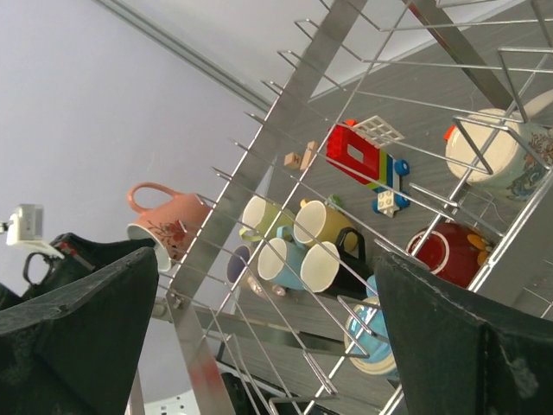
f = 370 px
So in this frame, is the gripper off to the left or the right of the red mug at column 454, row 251? Return JSON. Answer: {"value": "left"}
Assuming the cup does not move, does the gripper need to slide leftward to line up with it? Return JSON. Answer: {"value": true}
In the direction the gripper is pointing, would moving 3 inches leave the fingertips short of the red mug? Return JSON. Answer: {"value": true}
